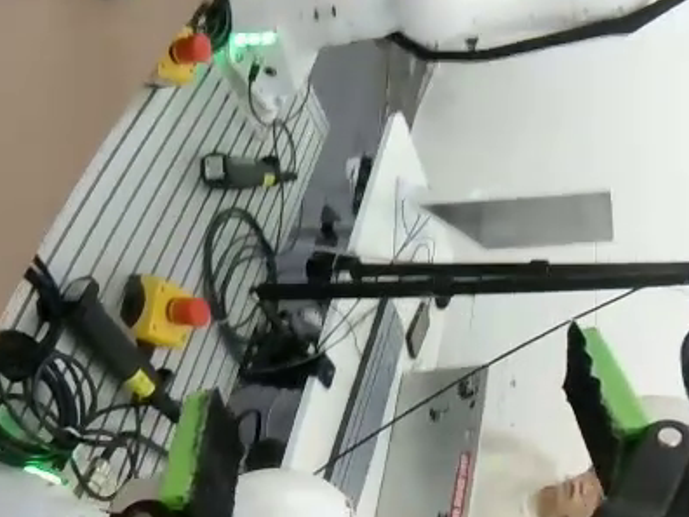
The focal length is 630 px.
the surface at <592, 101> distance from lens (metres): 3.54
the surface at <576, 141> camera depth (metres): 3.44
lens-to-surface at <239, 101> distance (metres): 0.99
measured depth of the surface at <684, 154> (metres): 3.10
the surface at <195, 235> → the surface at <239, 101> length (metres): 0.24
